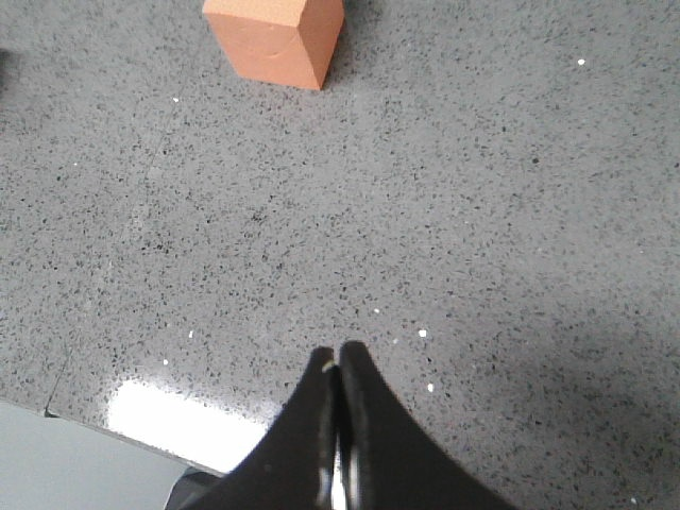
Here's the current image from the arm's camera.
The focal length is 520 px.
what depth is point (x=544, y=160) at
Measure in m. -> roughly 0.30 meters
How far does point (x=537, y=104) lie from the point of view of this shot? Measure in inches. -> roughly 12 inches
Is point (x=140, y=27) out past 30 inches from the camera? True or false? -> false
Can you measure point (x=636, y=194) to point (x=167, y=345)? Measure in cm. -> roughly 28 centimeters
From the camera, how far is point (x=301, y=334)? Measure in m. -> roughly 0.30 meters
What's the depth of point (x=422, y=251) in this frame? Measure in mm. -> roughly 300 millimeters
